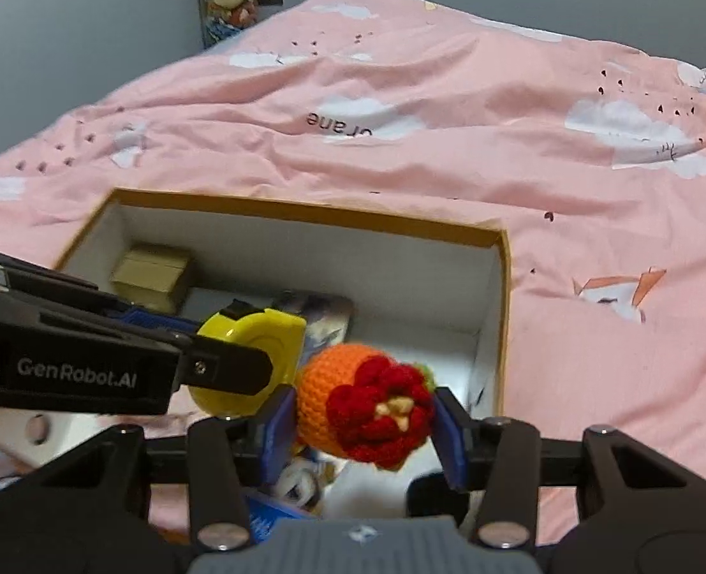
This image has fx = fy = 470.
Question: Is the box at pixel column 309, row 216 located more distant from the camera compared to the red flower at pixel column 367, row 407? Reply YES or NO.
Answer: YES.

Question: How far do you reckon pixel column 301, row 301 is from the red flower at pixel column 367, row 407 (millimeters)?
Answer: About 258 millimetres.

Question: Is the camera more than 3900 millimetres away from pixel column 114, row 53? Reply YES or NO.
Answer: NO.

